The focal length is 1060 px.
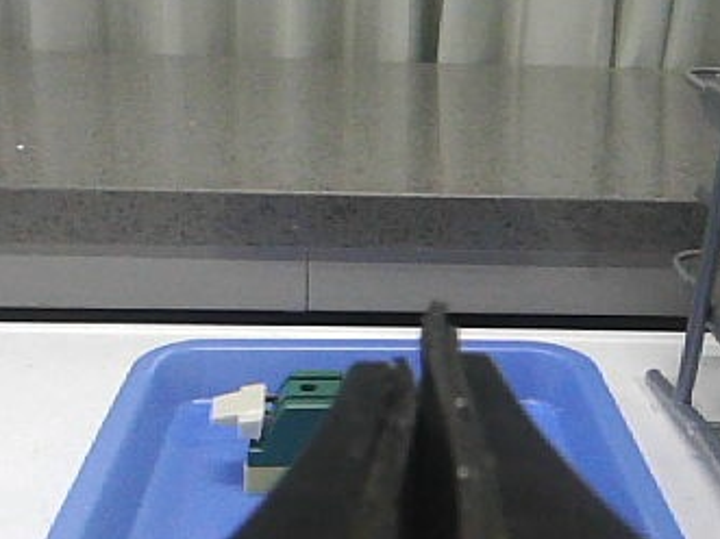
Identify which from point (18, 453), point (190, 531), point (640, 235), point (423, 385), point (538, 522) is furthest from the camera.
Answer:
point (640, 235)

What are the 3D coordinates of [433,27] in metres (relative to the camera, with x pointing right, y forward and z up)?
(0.096, 1.366, 0.316)

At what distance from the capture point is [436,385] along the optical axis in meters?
0.111

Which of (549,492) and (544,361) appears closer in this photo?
(549,492)

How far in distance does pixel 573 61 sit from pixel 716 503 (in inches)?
35.10

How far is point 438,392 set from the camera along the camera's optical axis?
0.358 feet

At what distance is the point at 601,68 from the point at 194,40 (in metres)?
0.518

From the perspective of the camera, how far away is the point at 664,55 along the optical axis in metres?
1.337

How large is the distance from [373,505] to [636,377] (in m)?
0.608

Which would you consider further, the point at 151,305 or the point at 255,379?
the point at 151,305

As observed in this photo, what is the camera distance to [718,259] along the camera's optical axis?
0.557m

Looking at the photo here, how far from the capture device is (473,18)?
1346 mm

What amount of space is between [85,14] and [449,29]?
1.495 feet

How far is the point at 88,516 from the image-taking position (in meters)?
0.479

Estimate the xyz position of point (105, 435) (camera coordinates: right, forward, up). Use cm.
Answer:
(-12.5, 54.3, -8.1)

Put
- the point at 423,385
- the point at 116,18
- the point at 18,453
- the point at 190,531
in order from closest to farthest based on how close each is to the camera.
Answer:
the point at 423,385 → the point at 190,531 → the point at 18,453 → the point at 116,18

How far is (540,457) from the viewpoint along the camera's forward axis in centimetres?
9.5

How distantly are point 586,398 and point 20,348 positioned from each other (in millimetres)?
361

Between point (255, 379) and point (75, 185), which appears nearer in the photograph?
point (255, 379)

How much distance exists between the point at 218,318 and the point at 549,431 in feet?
0.866

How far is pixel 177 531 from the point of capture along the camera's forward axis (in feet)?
1.665

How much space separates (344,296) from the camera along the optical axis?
2.455 feet

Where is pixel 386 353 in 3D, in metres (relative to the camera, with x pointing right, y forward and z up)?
(0.016, 0.635, -0.049)
